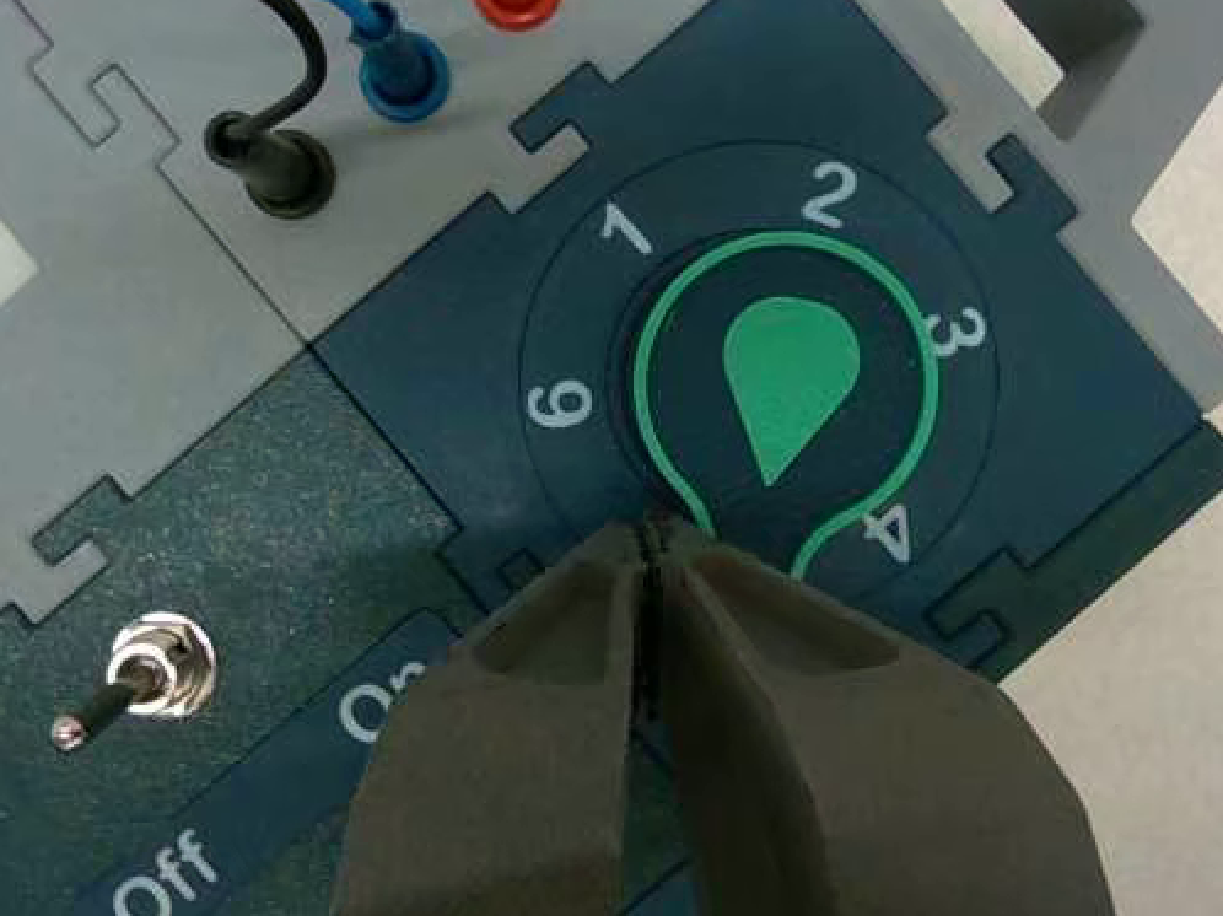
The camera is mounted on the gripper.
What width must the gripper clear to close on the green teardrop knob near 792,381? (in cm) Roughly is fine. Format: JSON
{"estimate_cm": 4}

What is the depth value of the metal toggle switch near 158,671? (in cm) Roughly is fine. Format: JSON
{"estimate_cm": 15}

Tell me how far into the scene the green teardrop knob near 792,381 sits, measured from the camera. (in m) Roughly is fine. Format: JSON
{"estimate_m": 0.14}

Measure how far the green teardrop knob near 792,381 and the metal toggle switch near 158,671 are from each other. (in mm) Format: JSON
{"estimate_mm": 97}

